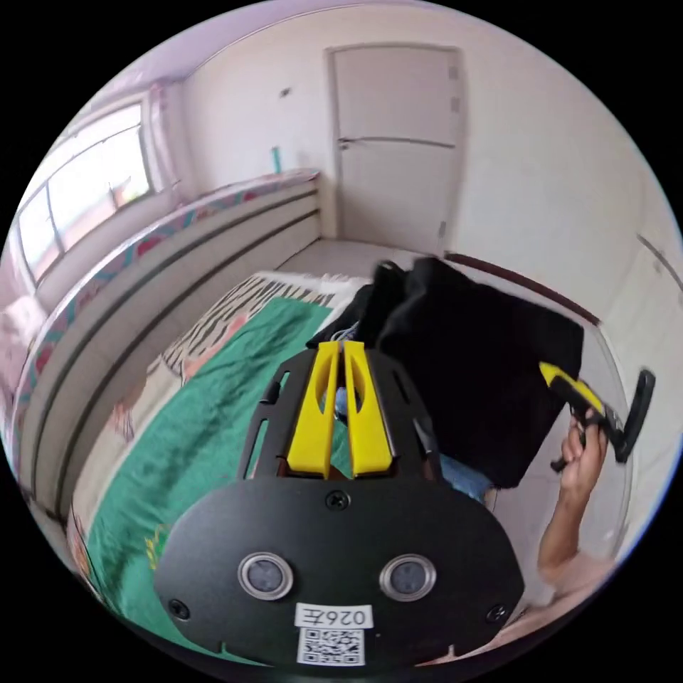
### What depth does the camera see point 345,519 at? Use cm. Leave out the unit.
4.3

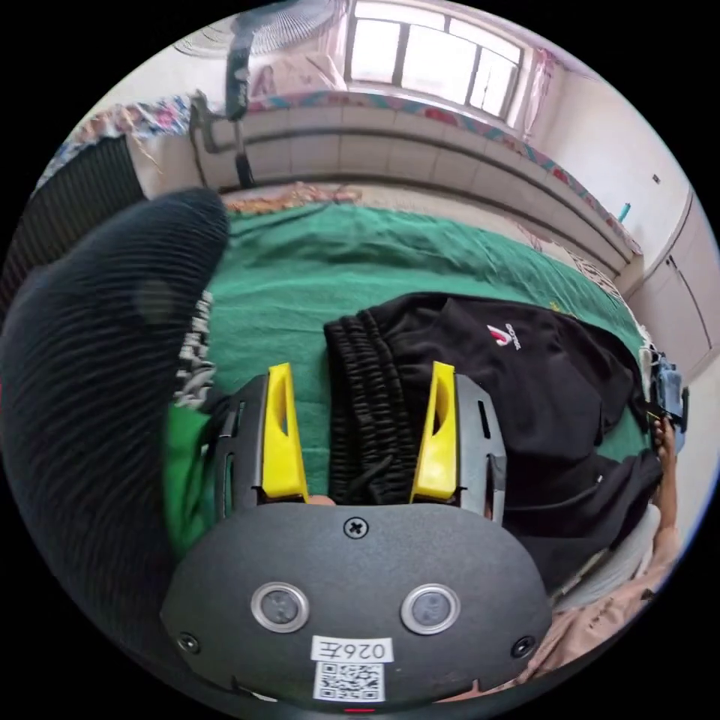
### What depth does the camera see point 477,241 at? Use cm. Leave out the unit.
50.7

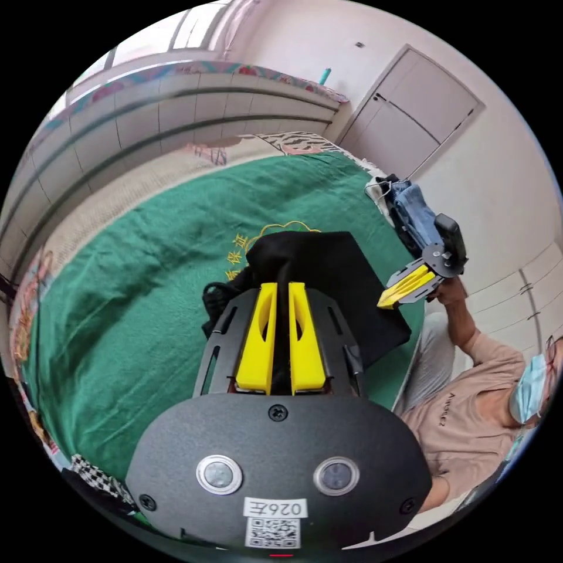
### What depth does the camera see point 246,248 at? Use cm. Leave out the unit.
44.1

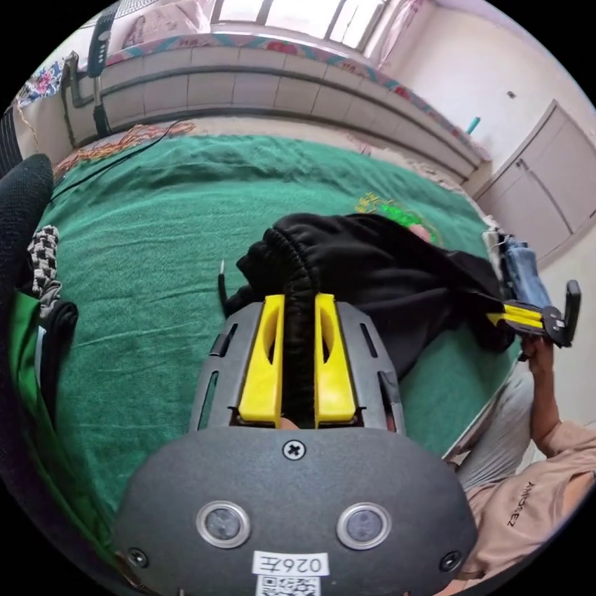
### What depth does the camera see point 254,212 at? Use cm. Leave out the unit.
39.9

